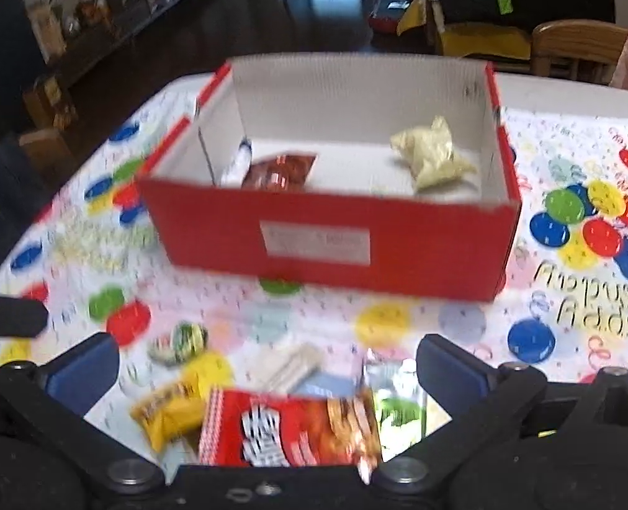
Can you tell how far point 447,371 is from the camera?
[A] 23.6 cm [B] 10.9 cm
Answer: [B] 10.9 cm
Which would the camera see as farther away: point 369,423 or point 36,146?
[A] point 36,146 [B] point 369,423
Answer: [A] point 36,146
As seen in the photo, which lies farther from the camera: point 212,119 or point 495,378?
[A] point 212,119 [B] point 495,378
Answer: [A] point 212,119
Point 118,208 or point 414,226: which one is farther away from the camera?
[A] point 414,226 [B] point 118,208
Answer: [B] point 118,208
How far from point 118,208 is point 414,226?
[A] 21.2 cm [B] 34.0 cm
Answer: [B] 34.0 cm
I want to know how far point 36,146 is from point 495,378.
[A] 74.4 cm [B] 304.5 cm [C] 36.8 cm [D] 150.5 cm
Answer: [A] 74.4 cm
